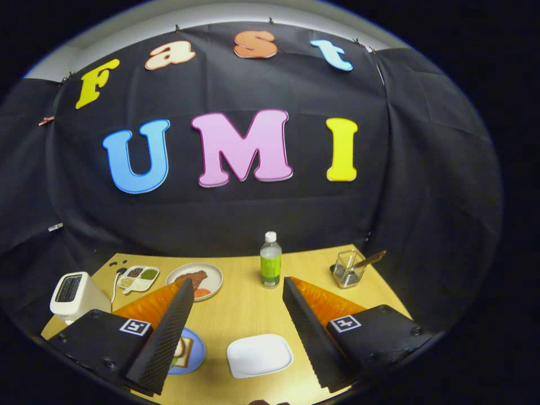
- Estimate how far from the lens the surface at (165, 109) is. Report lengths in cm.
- 53.4 centimeters
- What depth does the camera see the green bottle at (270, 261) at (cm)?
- 47.2 centimeters
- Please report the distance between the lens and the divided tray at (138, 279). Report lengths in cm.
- 47.0 centimeters
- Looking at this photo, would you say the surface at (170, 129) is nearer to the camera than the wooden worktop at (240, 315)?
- no
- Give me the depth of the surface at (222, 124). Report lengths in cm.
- 58.9 centimeters
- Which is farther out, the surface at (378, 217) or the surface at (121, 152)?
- the surface at (378, 217)
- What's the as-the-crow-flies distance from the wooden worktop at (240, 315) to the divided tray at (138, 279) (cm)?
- 39.6 centimeters
